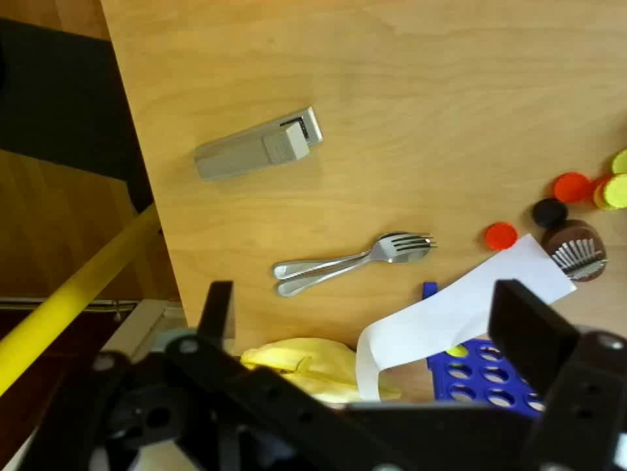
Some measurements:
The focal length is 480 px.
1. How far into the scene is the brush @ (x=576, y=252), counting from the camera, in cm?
48.1 cm
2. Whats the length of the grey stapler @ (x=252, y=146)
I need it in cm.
13.9 cm
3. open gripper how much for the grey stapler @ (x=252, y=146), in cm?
4.6 cm
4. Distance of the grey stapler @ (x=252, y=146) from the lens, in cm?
48.8 cm
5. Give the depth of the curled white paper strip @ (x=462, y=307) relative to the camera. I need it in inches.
20.7 in
